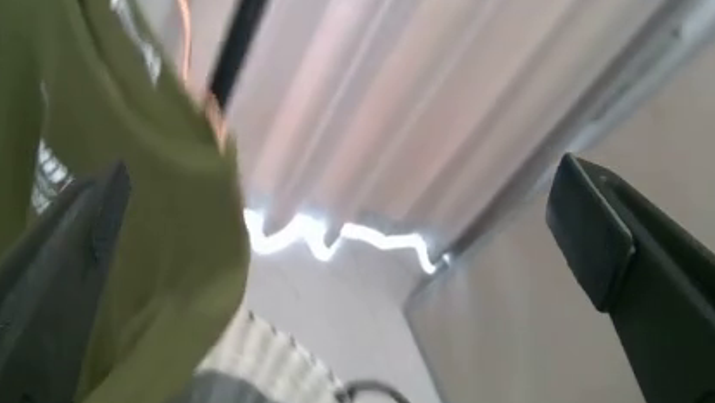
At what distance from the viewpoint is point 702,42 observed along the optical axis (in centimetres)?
117.5

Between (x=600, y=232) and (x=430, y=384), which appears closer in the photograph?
(x=600, y=232)

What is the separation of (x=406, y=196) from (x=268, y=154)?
47.7 centimetres

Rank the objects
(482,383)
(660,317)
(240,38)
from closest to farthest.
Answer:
(660,317) → (240,38) → (482,383)

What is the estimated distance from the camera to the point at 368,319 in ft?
5.323

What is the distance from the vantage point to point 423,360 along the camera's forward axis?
162.4 centimetres

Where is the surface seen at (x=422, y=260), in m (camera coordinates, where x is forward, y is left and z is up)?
(1.931, -0.213, -0.195)

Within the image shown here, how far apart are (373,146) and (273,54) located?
40.6 centimetres

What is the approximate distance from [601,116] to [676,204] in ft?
1.097

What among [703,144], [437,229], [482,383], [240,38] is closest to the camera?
[240,38]

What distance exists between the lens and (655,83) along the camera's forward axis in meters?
1.260

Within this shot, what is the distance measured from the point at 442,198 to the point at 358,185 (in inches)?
12.36

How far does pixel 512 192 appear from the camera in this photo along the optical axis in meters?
1.690

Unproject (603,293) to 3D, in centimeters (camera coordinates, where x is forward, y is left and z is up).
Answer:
(17.4, -7.3, -2.7)

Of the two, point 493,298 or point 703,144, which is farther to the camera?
point 493,298

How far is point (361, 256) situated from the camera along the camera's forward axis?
1.791 m

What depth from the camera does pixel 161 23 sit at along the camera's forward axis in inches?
40.51

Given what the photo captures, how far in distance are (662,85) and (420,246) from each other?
93.0cm

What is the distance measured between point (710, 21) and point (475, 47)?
1.498 feet

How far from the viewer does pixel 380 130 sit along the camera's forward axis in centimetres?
145.3

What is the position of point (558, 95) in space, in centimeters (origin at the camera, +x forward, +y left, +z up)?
(151.2, -52.3, 27.9)

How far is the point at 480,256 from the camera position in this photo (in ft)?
5.067

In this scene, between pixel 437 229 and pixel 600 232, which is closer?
pixel 600 232
